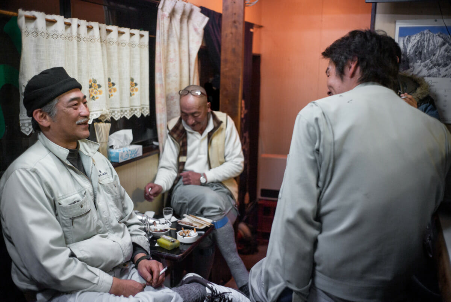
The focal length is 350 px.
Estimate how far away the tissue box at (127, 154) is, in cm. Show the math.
Edge pixels: (108, 157), (142, 150)
True size ≈ 23.8 cm
Apparent size = √((142 - 108)² + (157 - 150)²) = 35 px
Depth = focal length × true size / apparent size = 350 × 23.8 / 35 = 238.0 cm
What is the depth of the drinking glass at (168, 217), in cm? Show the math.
Edge pixels: (169, 207), (169, 226)
True size ≈ 12.9 cm
Apparent size = 226 - 207 = 19 px
Depth = focal length × true size / apparent size = 350 × 12.9 / 19 = 237.6 cm
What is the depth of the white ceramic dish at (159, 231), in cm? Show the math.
Edge pixels: (149, 230), (170, 230)
True size ≈ 12.9 cm
Apparent size = 170 - 149 = 21 px
Depth = focal length × true size / apparent size = 350 × 12.9 / 21 = 215.0 cm
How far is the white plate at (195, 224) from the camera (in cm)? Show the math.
Edge pixels: (177, 221), (209, 227)
True size ≈ 21.5 cm
Apparent size = √((209 - 177)² + (227 - 221)²) = 33 px
Depth = focal length × true size / apparent size = 350 × 21.5 / 33 = 228.0 cm
